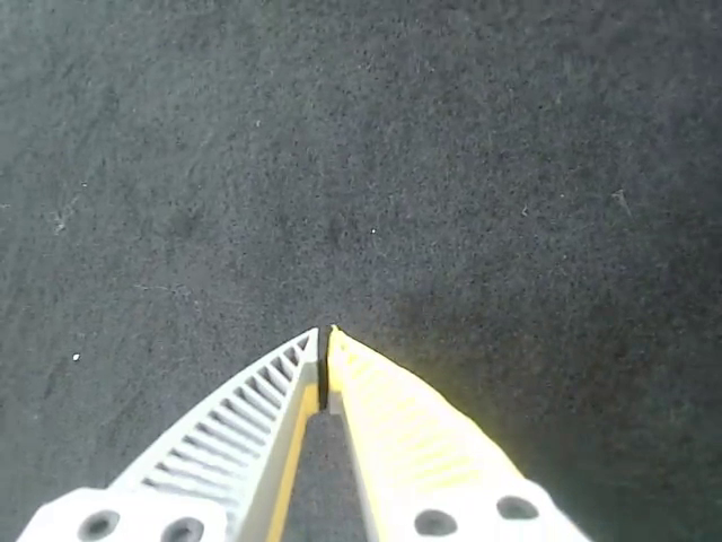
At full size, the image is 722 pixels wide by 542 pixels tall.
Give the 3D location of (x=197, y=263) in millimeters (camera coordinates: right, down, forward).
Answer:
(-50, 0, 170)

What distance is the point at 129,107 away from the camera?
0.19 metres

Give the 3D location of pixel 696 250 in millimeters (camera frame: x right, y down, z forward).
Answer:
(86, -3, 127)

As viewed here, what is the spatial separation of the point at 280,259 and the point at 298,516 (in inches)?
2.95

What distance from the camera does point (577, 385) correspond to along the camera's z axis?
0.426 feet

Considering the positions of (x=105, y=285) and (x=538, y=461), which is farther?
(x=105, y=285)

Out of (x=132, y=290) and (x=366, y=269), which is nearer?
(x=366, y=269)

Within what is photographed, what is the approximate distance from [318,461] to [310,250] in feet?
0.20

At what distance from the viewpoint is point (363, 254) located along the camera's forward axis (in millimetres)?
153

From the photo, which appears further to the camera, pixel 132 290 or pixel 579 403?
pixel 132 290

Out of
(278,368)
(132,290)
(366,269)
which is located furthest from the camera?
(132,290)

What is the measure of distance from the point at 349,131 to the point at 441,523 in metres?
0.12

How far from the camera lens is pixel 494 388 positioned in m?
0.14

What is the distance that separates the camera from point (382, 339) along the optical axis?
147 mm

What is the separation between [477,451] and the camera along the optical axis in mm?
86

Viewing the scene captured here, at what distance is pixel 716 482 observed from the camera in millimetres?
118

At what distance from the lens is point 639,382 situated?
12.6 cm

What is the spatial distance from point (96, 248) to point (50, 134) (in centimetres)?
5.4

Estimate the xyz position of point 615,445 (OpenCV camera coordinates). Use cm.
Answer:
(6.5, 4.4, 12.5)

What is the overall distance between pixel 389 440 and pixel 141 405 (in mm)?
108

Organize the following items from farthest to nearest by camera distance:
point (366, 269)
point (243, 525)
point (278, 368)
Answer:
point (366, 269) → point (278, 368) → point (243, 525)

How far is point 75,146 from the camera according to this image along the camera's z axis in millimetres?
196

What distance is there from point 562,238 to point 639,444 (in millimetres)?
53
